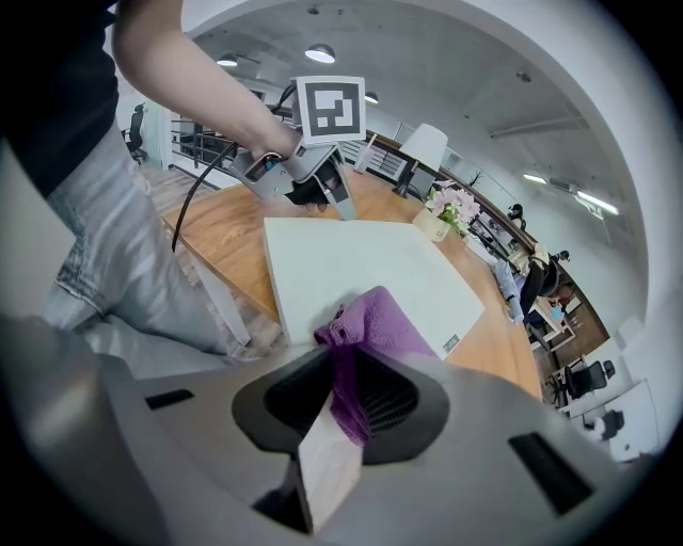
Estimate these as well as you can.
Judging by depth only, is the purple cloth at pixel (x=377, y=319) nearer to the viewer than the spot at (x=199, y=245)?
Yes

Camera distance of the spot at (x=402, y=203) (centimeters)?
69.2 cm

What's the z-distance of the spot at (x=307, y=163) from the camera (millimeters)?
161 mm

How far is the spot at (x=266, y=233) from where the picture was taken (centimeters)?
17.8 cm

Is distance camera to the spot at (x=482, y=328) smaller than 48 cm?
Yes

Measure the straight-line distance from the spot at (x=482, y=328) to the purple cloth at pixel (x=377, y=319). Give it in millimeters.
357 mm

